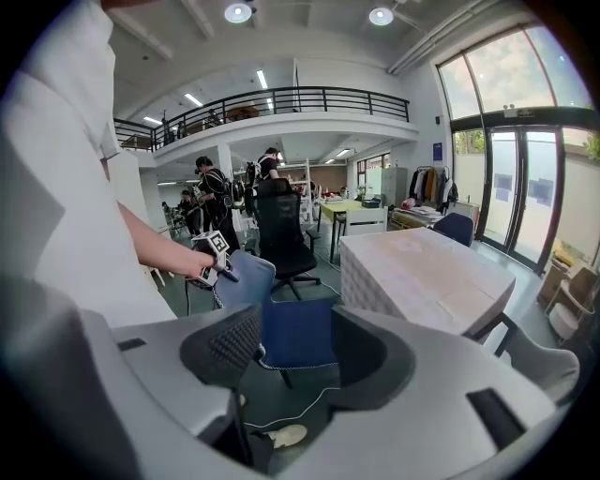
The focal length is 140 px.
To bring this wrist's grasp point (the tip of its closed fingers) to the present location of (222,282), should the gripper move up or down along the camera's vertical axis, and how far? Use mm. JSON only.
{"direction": "down", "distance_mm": 89}

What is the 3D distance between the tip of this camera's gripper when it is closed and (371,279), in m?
0.462

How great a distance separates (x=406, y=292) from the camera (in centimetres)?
36.3

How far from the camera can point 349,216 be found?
1087 mm

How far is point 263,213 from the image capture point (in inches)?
54.73

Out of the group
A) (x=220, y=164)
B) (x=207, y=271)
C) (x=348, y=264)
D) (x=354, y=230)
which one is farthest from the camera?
(x=220, y=164)

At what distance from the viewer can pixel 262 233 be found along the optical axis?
1412mm

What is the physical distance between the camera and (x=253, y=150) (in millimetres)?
4221

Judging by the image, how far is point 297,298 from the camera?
126.5cm

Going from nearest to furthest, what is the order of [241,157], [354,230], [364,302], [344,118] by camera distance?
1. [364,302]
2. [354,230]
3. [344,118]
4. [241,157]

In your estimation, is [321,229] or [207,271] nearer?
[207,271]

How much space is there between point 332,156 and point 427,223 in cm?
384.7

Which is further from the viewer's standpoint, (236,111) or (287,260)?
(236,111)

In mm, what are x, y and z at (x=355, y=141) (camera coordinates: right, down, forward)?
(1899, -3275, 4052)

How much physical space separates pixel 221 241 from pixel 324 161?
5439 millimetres

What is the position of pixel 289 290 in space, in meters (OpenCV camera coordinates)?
(-0.108, 0.555, 1.471)

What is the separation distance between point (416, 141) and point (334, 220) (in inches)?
162.65

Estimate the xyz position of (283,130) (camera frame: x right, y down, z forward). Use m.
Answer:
(-0.356, -2.457, 2.783)

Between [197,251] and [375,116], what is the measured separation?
451.5cm

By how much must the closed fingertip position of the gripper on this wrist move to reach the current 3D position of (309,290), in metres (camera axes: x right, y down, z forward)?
(0.121, 0.505, 1.373)

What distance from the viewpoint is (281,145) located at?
13.575 feet

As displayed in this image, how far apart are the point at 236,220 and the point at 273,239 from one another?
2.582 m

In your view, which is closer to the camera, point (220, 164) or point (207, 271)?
point (207, 271)

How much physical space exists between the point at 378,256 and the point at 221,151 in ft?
13.070

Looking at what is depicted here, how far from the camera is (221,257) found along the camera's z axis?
38.8 centimetres

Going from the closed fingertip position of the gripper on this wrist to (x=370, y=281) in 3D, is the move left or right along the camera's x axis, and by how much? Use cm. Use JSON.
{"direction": "right", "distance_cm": 27.0}

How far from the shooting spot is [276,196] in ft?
4.569
